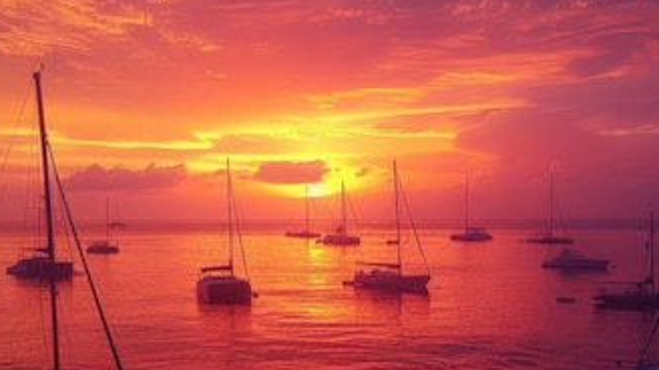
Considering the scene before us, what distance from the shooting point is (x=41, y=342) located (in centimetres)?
6216

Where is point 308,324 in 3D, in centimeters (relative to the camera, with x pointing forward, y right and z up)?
(7310, -217, -1429)

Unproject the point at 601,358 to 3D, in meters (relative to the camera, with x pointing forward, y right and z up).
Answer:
(56.04, 21.10, -13.56)

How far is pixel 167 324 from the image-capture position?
72.5 meters

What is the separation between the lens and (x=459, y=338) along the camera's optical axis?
64965mm

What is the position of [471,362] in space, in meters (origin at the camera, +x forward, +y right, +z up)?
(54.15, 10.64, -13.44)

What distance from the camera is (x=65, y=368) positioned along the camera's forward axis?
5167cm

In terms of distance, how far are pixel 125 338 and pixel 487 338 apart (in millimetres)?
32519

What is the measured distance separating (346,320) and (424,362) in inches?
905

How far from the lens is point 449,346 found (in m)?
60.8

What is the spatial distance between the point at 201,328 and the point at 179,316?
9480mm

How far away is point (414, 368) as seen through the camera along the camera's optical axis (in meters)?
51.8

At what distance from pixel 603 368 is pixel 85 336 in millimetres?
44618

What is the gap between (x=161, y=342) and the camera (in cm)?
6196

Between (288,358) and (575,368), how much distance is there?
69.4 ft

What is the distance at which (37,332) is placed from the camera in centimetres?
6761

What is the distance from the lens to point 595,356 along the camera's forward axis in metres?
56.8
